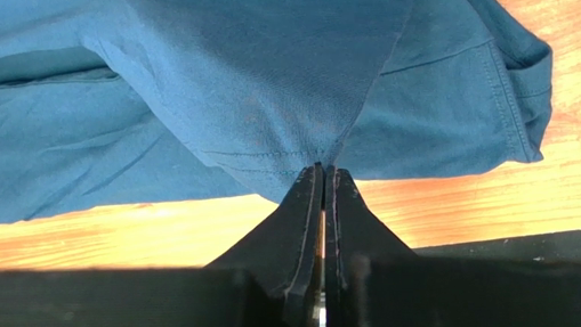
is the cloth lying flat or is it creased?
It's creased, with folds and wrinkles across it.
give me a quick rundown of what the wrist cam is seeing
A blue garment is spread over a light wood-grain surface, with part of it folded across itself. Dark gripper fingers come in from the bottom, with their tips at the fabric's lower edge. There's also a dark strip along the lower right.
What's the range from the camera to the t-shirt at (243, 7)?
The t-shirt at (243, 7) sits about 28.8 centimeters away.
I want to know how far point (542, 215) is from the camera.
Around 30.0 centimeters.
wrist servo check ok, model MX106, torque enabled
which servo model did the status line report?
It reported MX106.
